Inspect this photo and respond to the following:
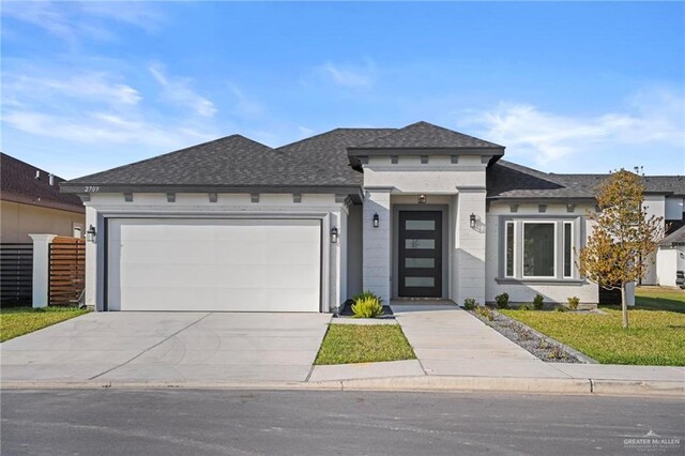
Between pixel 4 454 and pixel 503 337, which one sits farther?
pixel 503 337

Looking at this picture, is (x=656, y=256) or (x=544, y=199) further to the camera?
(x=656, y=256)

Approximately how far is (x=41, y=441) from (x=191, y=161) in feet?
37.2

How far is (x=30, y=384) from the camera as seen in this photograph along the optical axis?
7.77 metres

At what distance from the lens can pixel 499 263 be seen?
16.8 metres

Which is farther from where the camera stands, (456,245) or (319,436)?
(456,245)

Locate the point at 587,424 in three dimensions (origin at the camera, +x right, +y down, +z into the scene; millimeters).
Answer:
(2650, 2128, 6199)

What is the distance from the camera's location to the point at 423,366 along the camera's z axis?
28.1 feet

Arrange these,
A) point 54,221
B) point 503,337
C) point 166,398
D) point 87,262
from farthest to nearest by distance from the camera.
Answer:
point 54,221, point 87,262, point 503,337, point 166,398

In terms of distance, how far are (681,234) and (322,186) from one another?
24.0 metres

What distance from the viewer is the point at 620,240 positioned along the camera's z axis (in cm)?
1248

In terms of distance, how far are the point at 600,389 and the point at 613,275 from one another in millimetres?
5223

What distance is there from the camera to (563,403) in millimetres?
7090

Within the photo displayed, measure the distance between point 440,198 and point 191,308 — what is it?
26.5 feet

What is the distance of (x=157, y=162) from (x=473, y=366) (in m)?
11.0

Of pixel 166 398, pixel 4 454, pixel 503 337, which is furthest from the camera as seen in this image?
pixel 503 337

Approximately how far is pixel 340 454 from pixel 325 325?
24.2 feet

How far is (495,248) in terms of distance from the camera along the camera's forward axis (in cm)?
1686

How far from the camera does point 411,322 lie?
13211 mm

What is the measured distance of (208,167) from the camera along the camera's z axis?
15625 millimetres

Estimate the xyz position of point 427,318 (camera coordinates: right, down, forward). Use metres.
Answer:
(2.06, 2.19, 13.88)

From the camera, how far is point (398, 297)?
706 inches

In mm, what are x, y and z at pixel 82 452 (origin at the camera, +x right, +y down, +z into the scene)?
(-2387, 2062, 5262)
